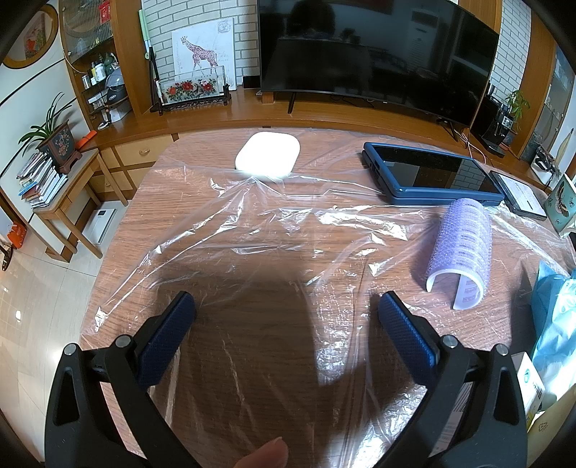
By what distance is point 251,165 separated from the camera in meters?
0.157

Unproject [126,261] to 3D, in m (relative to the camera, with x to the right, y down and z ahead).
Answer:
(-0.109, 0.018, 0.123)

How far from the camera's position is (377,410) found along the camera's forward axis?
0.255 ft

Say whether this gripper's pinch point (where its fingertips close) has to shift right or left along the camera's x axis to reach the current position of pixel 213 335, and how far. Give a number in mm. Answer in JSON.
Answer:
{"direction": "left", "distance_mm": 37}

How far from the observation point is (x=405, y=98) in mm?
852

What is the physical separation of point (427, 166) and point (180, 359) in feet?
0.750

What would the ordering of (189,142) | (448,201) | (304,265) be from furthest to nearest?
1. (189,142)
2. (448,201)
3. (304,265)

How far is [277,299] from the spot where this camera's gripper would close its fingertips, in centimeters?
1.7

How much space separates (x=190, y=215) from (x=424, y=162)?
7.74 inches

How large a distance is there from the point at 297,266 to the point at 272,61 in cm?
101.4

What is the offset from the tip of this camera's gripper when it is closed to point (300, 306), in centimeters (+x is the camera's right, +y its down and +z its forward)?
(0.8, 0.2, -1.9)

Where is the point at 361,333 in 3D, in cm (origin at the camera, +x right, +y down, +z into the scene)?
(3.9, 5.1, 10.2)

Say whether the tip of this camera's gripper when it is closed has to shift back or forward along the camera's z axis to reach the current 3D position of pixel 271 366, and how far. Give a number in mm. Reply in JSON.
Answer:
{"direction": "back", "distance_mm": 37}

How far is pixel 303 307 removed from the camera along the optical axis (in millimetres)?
111

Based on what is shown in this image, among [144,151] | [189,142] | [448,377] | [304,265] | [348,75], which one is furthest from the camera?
[144,151]

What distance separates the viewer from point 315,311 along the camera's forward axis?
0.110 meters

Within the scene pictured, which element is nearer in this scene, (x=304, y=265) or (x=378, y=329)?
(x=378, y=329)

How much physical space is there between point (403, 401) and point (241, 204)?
0.157m

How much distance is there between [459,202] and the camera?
118mm

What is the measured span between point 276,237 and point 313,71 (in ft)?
3.307

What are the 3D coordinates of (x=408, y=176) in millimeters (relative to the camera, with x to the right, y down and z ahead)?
(94, -46, 148)

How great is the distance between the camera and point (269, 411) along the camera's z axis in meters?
0.080

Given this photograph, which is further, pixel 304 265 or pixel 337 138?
pixel 337 138

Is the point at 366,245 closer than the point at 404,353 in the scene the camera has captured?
No

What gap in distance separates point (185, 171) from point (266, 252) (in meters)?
0.108

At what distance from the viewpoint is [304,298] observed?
11.4cm

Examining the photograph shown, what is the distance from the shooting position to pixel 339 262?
0.126m
